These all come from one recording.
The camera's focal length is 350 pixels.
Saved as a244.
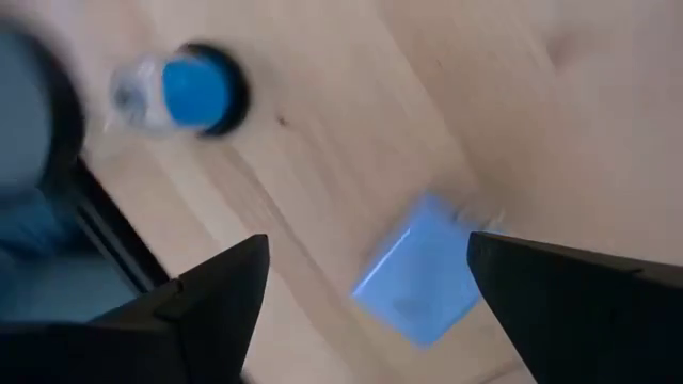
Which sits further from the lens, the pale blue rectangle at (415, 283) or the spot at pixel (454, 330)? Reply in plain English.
The farther one is the spot at pixel (454, 330).

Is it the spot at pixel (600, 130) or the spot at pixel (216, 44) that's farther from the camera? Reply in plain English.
I'd go with the spot at pixel (216, 44).

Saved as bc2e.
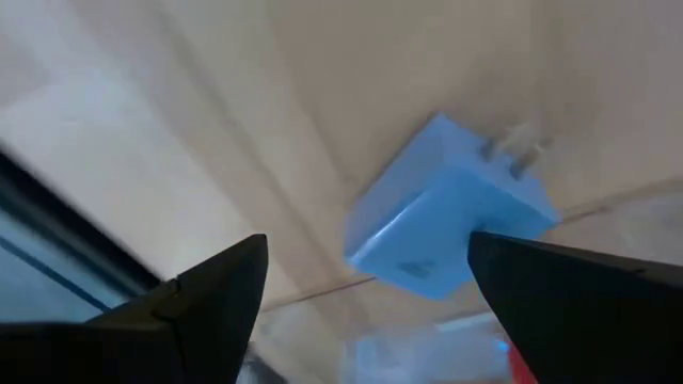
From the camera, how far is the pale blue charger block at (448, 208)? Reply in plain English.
10.5 cm, roughly.

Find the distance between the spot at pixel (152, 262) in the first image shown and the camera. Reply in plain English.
About 21.6 cm.

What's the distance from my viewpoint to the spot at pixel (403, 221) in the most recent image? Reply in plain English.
Around 10.9 cm.

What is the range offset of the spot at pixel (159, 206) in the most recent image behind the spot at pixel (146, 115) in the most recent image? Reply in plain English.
Approximately 2.9 cm.

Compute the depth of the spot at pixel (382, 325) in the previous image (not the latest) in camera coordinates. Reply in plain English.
Around 19.2 cm.

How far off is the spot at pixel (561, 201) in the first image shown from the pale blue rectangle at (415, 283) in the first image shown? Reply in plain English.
Approximately 7.5 cm.

